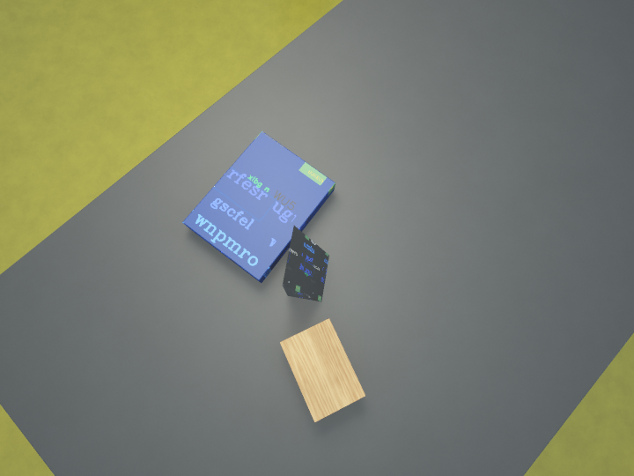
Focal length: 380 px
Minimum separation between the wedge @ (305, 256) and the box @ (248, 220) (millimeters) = 7 mm
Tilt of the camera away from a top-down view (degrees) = 14 deg
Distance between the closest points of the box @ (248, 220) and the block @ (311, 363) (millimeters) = 66 mm
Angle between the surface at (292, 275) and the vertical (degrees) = 20 deg
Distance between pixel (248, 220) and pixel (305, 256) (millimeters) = 88 mm
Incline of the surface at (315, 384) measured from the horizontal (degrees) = 0 deg
